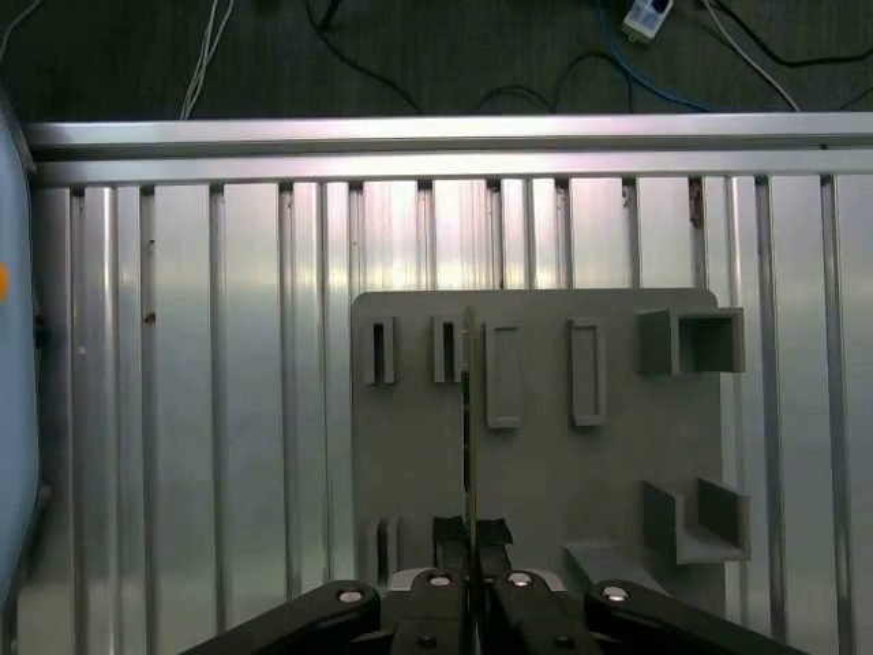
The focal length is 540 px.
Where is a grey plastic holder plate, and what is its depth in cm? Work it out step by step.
Position in the image: (577, 429)
Endpoints: (353, 454), (719, 450)
Size in the image = sqrt((719 - 353)^2 + (454 - 450)^2) = 366 px
Physical size ≈ 20.6 cm
Distance from the camera = focal length * physical size / size in the image = 540 * 20.6 / 366 = 30.4 cm
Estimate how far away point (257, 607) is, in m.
0.301
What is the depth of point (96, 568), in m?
0.301
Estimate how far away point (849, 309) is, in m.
0.315
